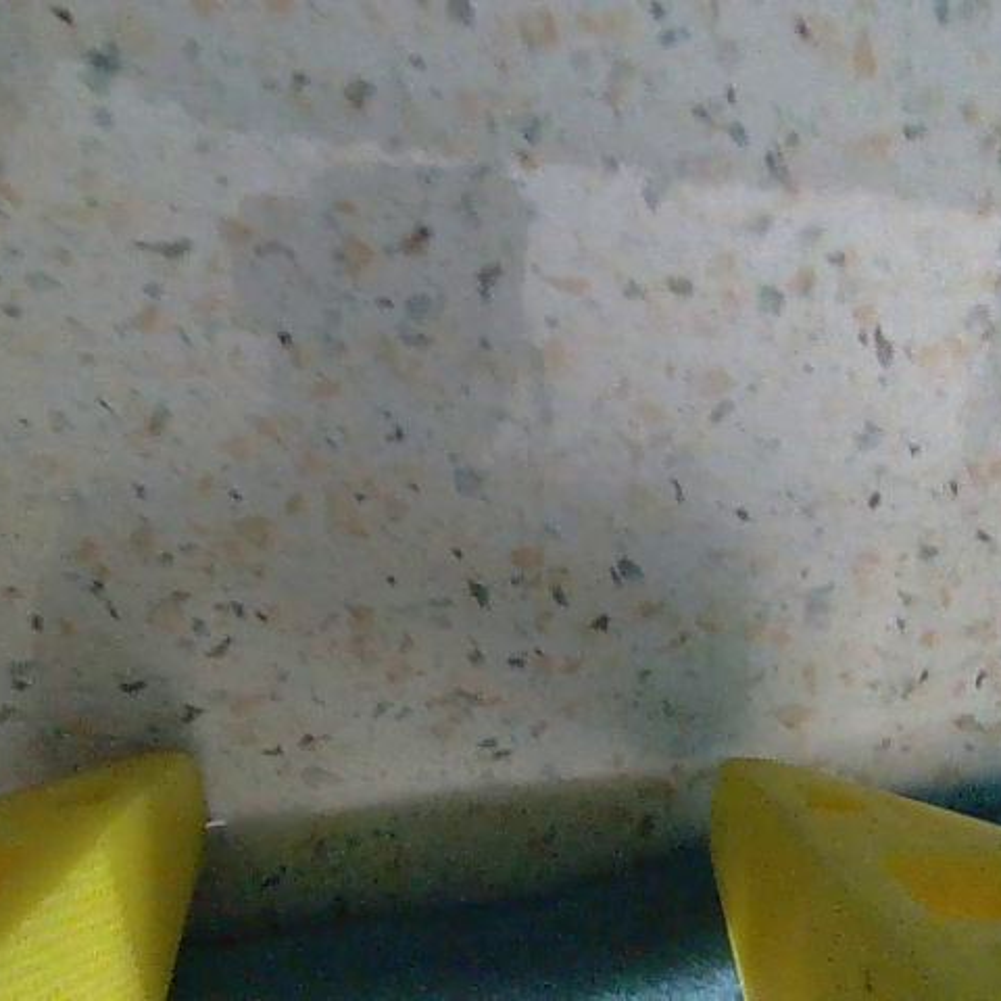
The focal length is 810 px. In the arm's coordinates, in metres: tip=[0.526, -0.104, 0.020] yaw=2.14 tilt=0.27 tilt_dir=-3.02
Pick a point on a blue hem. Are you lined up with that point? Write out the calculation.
Blue hem: pixel (466, 960)
Where the gripper would land: (451, 779)
Offset right in the picture ≈ 0.001 m
Offset up in the picture ≈ -0.019 m
Picture right, in the arm's axes = (cos(yaw), sin(yaw)) = (cos(2.14), sin(2.14)) = (-0.539, 0.842)
Picture up, in the arm's axes = (-sin(yaw), cos(yaw)) = (-0.842, -0.539)
Move = offset right × picture right + offset up × picture up = 0.001 × (-0.539, 0.842) + (-0.019) × (-0.842, -0.539) = (0.015, 0.011) m
Target = tip + move = (0.526, -0.104) + (0.015, 0.011) = (0.541, -0.093) m
Distance to move = √(0.015² + 0.011²) = 0.019 m
Lined up (within 0.02 m)? 0.019 < 0.02, so yes
